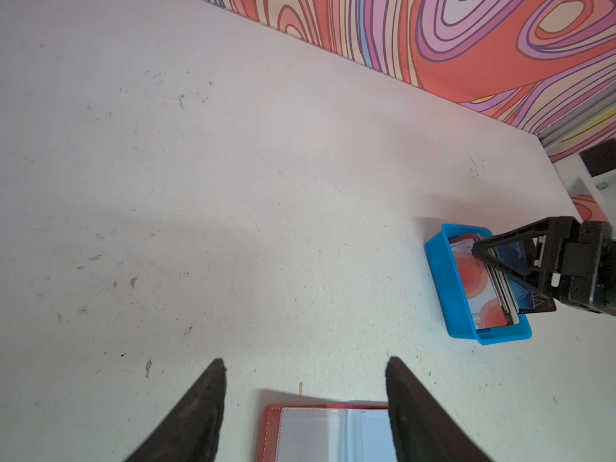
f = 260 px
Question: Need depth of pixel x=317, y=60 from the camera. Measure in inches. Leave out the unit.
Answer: 17.2

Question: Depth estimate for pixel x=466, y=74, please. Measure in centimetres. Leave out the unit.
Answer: 54.8

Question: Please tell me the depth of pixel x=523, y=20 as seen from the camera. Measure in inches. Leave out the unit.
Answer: 18.5

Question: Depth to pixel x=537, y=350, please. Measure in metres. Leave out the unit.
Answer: 0.352

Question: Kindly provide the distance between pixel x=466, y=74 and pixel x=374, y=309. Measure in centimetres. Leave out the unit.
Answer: 54.3

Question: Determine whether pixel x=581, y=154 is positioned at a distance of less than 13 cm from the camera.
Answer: Nope.

